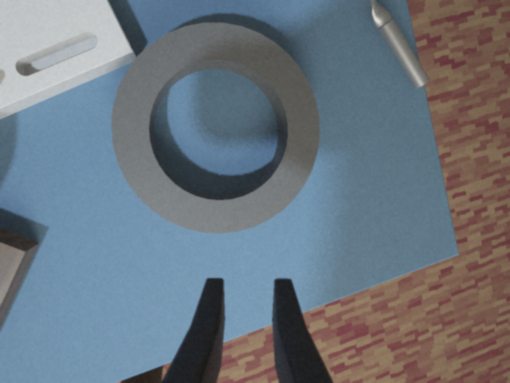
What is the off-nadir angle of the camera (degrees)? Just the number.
12

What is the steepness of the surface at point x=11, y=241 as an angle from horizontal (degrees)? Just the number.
89

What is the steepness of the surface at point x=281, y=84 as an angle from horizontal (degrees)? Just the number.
0

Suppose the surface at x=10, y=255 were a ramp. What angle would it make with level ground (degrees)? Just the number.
0

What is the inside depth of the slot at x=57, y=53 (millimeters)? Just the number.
10

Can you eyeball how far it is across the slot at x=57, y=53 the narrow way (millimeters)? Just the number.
9

